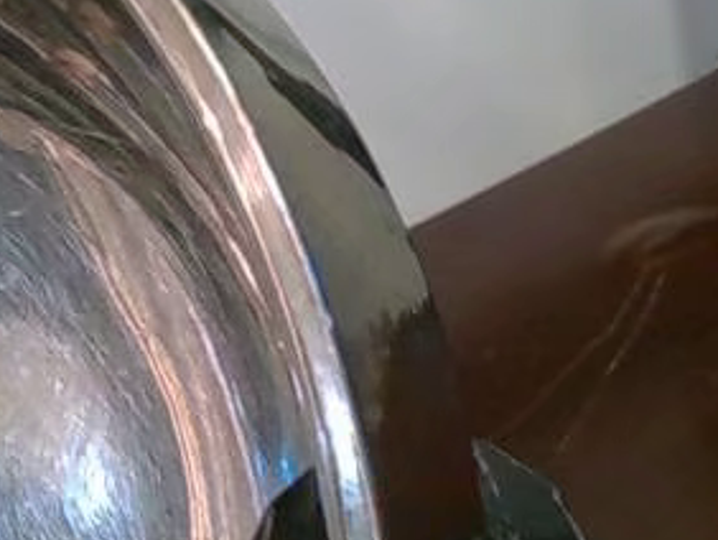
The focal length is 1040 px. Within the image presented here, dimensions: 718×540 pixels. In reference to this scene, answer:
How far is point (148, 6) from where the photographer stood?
0.069 meters

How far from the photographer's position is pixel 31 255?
0.422ft

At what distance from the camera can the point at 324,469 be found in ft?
0.234

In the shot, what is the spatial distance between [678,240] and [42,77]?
329mm

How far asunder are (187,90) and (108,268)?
0.191 ft

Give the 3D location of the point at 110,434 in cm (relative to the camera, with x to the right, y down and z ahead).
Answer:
(-3.0, 2.0, 12.2)

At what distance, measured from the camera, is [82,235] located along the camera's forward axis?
4.90 inches

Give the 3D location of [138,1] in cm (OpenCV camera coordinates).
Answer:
(-1.4, -1.8, 6.9)

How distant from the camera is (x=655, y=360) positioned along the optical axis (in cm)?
33.9

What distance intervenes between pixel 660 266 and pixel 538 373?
74mm

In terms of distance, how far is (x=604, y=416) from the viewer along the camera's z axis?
32.1 centimetres

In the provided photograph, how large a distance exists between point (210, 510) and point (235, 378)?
0.052 ft

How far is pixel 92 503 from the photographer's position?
0.123 m

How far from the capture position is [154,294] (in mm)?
120

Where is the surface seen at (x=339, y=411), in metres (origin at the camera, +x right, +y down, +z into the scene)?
(-0.001, 0.010, 0.071)

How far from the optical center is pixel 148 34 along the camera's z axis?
0.231 ft
